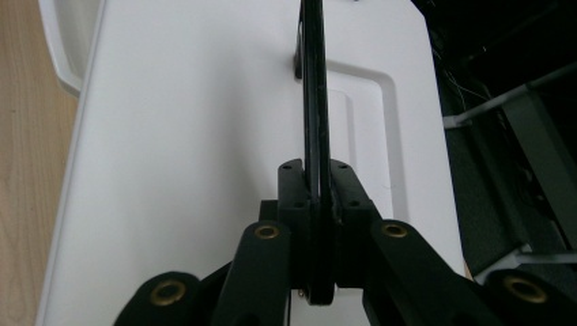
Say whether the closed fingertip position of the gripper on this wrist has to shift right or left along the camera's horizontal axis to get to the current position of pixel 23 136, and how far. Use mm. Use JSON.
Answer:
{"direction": "left", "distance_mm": 232}

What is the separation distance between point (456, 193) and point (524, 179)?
0.617 metres

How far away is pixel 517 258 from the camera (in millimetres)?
1391

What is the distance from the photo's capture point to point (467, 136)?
5.216ft

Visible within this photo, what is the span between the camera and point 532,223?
162.7 centimetres

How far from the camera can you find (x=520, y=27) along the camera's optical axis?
146.2 cm

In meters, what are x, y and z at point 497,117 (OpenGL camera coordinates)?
(1.251, 0.271, -1.755)

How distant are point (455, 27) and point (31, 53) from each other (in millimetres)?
2019

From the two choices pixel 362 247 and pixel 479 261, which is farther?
pixel 479 261

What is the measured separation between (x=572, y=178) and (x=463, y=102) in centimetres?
61.5

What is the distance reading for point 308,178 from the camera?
92 millimetres

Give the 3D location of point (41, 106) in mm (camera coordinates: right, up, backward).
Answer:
(-218, 50, -260)

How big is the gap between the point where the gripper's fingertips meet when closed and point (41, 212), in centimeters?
24.7

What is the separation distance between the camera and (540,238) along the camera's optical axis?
1623 millimetres

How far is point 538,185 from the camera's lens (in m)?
1.625

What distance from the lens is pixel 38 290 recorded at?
0.225 m

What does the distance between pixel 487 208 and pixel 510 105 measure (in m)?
0.519

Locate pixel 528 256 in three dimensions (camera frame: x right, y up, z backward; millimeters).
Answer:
(1114, -433, -1359)

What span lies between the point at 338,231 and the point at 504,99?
161.1 cm

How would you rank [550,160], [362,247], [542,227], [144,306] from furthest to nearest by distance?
[542,227], [550,160], [362,247], [144,306]

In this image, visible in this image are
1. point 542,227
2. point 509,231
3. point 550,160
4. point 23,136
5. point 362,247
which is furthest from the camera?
point 542,227

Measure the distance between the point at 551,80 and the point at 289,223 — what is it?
5.144ft

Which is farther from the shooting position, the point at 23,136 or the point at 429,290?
the point at 23,136

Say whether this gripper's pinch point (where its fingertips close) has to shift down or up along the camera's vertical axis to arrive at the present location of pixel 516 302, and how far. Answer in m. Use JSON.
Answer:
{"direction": "down", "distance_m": 0.018}

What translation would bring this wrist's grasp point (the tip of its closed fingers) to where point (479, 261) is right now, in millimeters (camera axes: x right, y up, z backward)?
(874, -449, -1239)

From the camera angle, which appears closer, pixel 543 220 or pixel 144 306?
pixel 144 306

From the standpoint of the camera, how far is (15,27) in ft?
0.887
